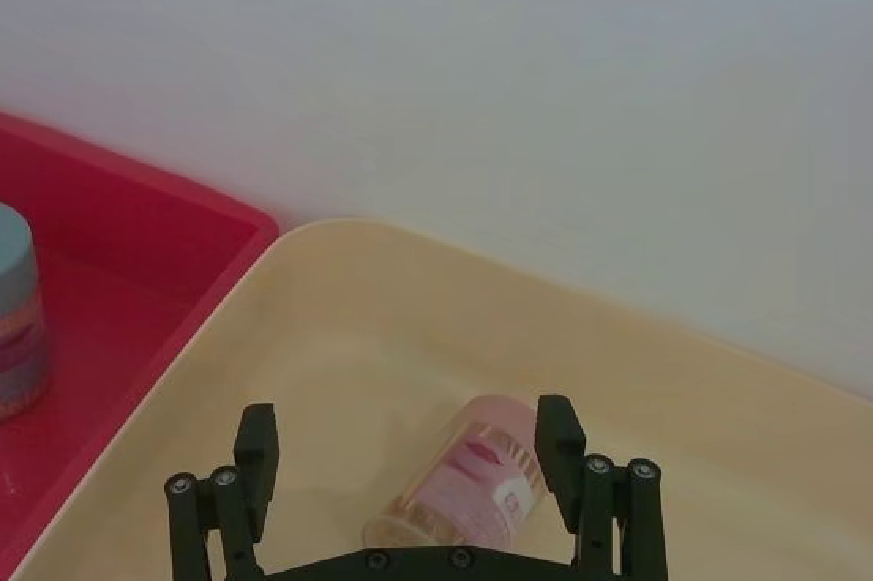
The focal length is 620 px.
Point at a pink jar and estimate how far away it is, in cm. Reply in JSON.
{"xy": [471, 487], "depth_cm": 22.3}
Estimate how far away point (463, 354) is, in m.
0.315
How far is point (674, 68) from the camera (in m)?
0.219
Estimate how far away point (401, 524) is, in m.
0.210
